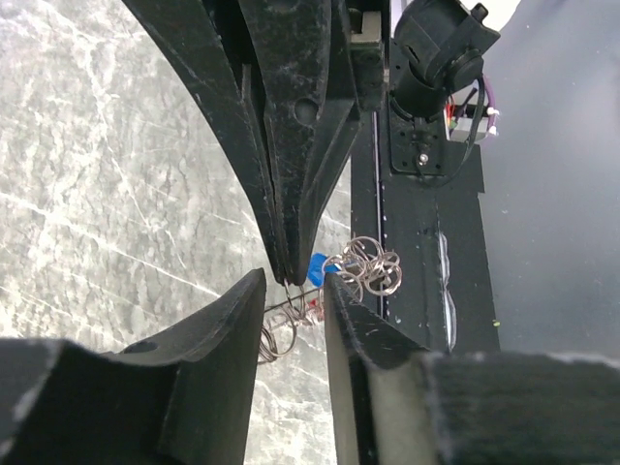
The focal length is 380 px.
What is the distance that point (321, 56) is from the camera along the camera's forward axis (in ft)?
0.31

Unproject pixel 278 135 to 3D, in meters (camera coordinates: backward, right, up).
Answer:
(-0.116, -0.009, 0.031)

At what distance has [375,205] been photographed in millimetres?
427

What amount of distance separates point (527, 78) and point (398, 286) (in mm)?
353

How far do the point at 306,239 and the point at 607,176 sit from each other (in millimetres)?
496

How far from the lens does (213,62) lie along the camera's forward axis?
102 millimetres

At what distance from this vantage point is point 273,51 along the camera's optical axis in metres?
0.10

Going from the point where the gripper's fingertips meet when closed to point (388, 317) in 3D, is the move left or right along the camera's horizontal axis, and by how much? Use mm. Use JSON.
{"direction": "right", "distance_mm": 87}

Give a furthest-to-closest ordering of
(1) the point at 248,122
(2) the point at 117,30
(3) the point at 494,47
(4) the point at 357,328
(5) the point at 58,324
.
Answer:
(3) the point at 494,47
(2) the point at 117,30
(5) the point at 58,324
(1) the point at 248,122
(4) the point at 357,328

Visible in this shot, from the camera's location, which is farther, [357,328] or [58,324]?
[58,324]

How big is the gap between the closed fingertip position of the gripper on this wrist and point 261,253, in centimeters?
24.8

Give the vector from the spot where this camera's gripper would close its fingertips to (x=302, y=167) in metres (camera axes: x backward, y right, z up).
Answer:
(0.027, 0.004, 0.040)

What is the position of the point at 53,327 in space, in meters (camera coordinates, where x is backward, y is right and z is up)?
(-0.350, -0.238, -0.087)

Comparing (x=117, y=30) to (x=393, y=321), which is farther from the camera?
(x=117, y=30)

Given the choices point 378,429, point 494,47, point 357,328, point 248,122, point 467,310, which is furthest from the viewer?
point 494,47

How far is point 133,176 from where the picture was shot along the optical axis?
16.03 inches

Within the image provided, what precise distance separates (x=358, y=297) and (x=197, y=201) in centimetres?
19.9

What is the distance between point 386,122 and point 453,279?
0.20m

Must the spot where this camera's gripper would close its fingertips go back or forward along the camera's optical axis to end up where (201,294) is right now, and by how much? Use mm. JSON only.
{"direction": "forward", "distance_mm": 225}

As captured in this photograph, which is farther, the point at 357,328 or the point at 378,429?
the point at 357,328

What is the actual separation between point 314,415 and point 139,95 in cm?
39.9

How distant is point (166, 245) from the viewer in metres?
0.39

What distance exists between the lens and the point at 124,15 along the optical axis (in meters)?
0.48

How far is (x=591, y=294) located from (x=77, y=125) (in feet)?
1.97

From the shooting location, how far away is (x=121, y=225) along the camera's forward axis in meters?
0.39

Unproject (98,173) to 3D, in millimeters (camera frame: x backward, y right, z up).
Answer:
(-404, -226, 66)

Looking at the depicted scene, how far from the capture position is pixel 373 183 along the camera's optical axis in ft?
1.43
